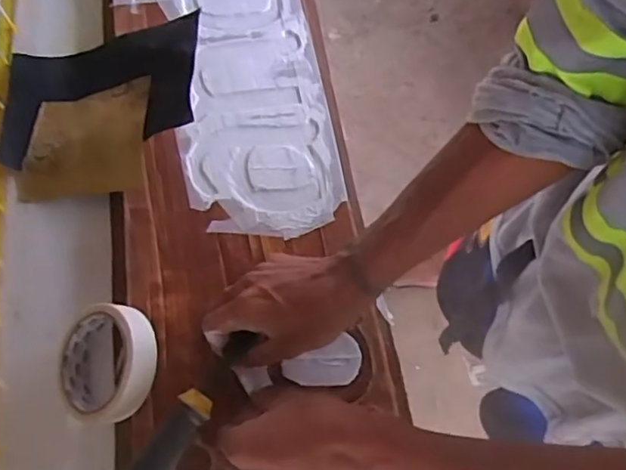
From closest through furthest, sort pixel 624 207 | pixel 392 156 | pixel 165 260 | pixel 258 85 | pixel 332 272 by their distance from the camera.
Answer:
pixel 624 207 < pixel 332 272 < pixel 165 260 < pixel 258 85 < pixel 392 156

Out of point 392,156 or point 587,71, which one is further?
point 392,156

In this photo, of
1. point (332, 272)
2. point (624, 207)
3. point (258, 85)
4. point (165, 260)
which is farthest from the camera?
point (258, 85)

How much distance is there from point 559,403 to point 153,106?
0.452 metres

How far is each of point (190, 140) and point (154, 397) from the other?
0.793ft

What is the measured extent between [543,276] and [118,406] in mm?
340

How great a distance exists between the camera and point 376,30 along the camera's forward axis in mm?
1609

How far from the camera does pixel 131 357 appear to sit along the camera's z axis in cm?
45.5

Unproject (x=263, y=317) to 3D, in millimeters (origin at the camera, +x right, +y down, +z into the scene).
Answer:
(-37, 61, 424)

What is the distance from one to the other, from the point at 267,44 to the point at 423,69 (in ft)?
3.462

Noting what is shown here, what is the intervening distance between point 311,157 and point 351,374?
209 millimetres

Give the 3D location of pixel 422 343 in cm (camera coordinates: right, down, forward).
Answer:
(25.1, 24.9, 132.2)

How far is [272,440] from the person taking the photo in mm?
374

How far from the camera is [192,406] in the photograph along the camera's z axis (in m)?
0.431

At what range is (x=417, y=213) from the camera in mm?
396

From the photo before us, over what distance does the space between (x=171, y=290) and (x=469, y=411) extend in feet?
3.125

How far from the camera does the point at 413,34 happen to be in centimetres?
161.8

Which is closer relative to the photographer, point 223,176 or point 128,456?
point 128,456

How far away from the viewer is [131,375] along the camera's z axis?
1.485 ft

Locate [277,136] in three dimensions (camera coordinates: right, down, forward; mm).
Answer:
(-35, -97, 564)

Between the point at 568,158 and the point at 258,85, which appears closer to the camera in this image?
the point at 568,158

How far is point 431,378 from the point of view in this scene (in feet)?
4.258

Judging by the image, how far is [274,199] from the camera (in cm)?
54.0
